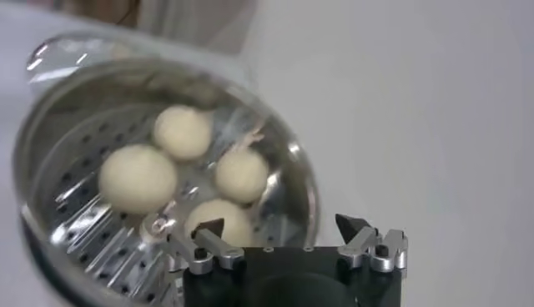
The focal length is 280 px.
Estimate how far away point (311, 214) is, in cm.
32.8
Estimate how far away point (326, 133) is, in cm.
60.5
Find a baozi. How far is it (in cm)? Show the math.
Pixel: (138, 177)
Edges: (138, 144), (138, 213)
Size in the image = 213 - 144 = 69 px
Actual size ≈ 7.1 cm
Distance = focal length * actual size / size in the image = 280 * 7.1 / 69 = 28.8 cm
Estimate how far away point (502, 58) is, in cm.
36.6
